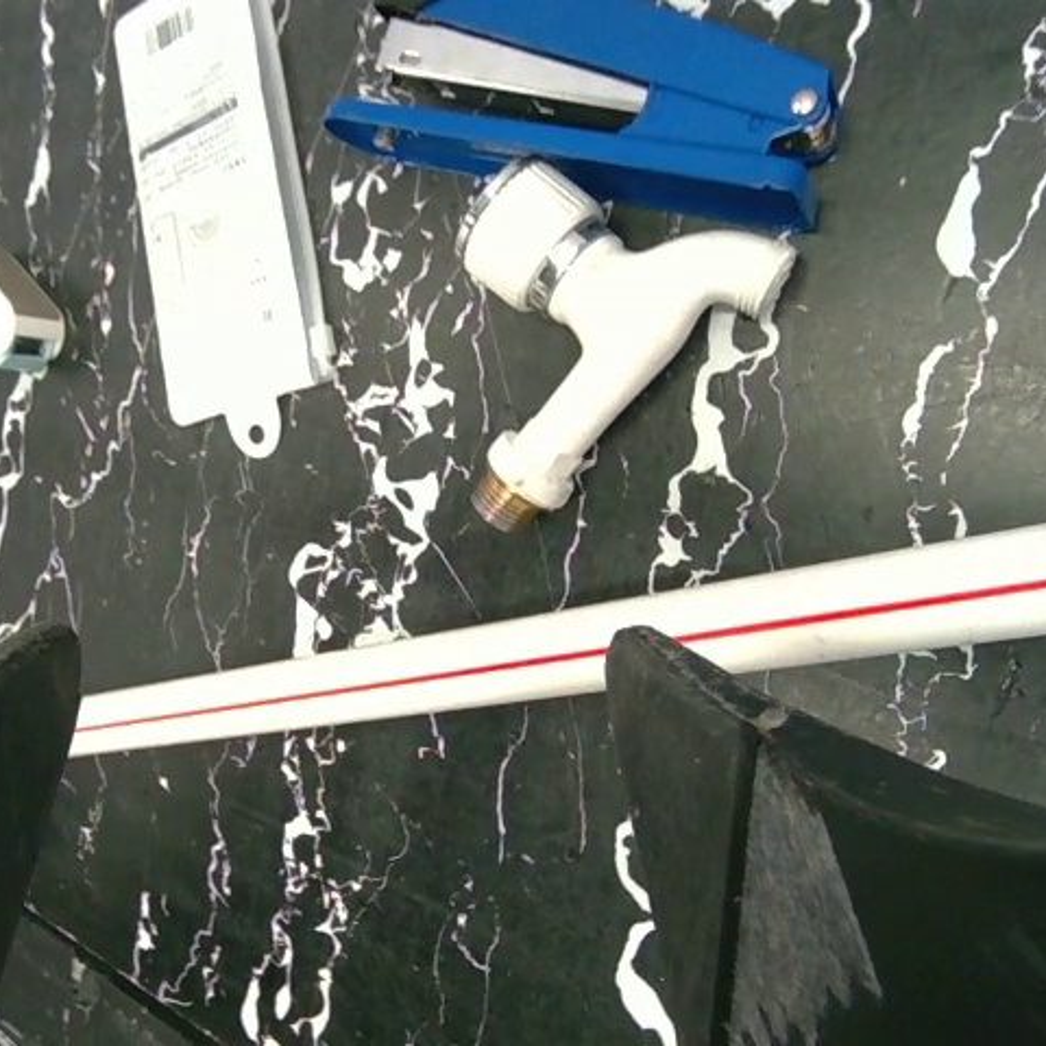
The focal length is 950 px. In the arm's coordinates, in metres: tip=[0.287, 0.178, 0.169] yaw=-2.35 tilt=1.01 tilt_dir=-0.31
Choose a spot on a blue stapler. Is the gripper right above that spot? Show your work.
Blue stapler: pixel (678, 114)
Where the gripper would land: (665, 585)
Error right in the image ≈ 0.013 m
Error up in the image ≈ 0.124 m
Image right, in the arm's axes = (cos(yaw), sin(yaw)) = (cos(-2.35), sin(-2.35)) = (-0.703, -0.711)
Image up, in the arm's axes = (-sin(yaw), cos(yaw)) = (0.711, -0.703)
Move = error right * image right + error up * image up = 0.013 * (-0.703, -0.711) + 0.124 * (0.711, -0.703) = (0.079, -0.096) m
Goal = tip + move = (0.287, 0.178) + (0.079, -0.096) = (0.366, 0.082) m
Length of the move = sqrt(0.079^2 + (-0.096)^2) = 0.124 m
Lined up (within 0.02 m)? 0.124 >= 0.02, so no
